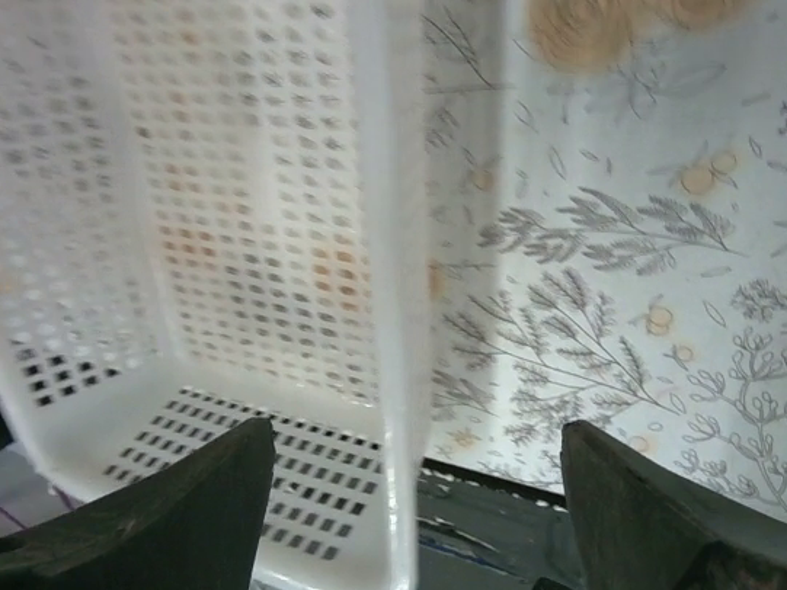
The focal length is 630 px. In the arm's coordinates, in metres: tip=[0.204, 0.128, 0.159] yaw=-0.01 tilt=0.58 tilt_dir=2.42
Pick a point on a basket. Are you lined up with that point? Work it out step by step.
Basket: at (157, 151)
Spot straight below the gripper: (581, 235)
Error right in the picture ≈ -0.247 m
Error up in the picture ≈ 0.018 m
Picture right, in the arm's axes = (cos(yaw), sin(yaw)) = (cos(-0.01), sin(-0.01)) = (1.000, -0.010)
Picture up, in the arm's axes = (-sin(yaw), cos(yaw)) = (0.010, 1.000)
Move = error right × picture right + error up × picture up = -0.247 × (1.000, -0.010) + 0.018 × (0.010, 1.000) = (-0.247, 0.020) m
Target = tip + move = (0.204, 0.128) + (-0.247, 0.020) = (-0.043, 0.148) m
Distance to move = √((-0.247)² + 0.020²) = 0.248 m
Lined up (within 0.02 m)? 0.248 ≥ 0.02, so no
